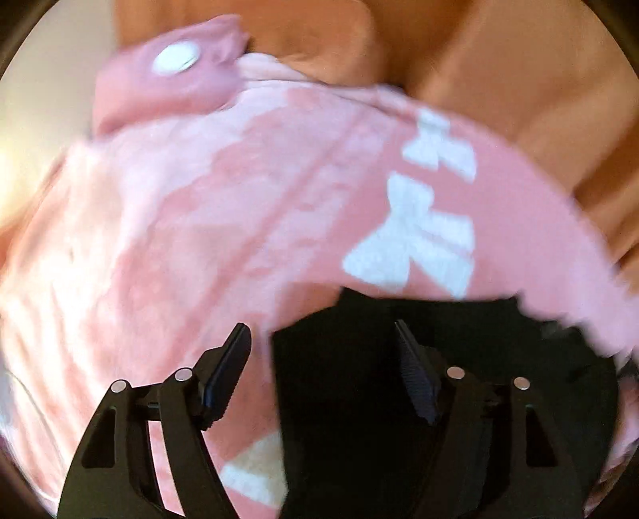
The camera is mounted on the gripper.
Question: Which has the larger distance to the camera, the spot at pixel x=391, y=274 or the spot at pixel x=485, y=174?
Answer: the spot at pixel x=485, y=174

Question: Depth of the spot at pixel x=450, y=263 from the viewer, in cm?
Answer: 17.3 centimeters

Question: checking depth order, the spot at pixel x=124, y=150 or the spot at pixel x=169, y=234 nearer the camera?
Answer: the spot at pixel x=169, y=234

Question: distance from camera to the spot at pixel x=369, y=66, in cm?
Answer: 21.8 centimeters

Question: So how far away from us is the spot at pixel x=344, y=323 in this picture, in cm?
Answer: 14.3 centimeters

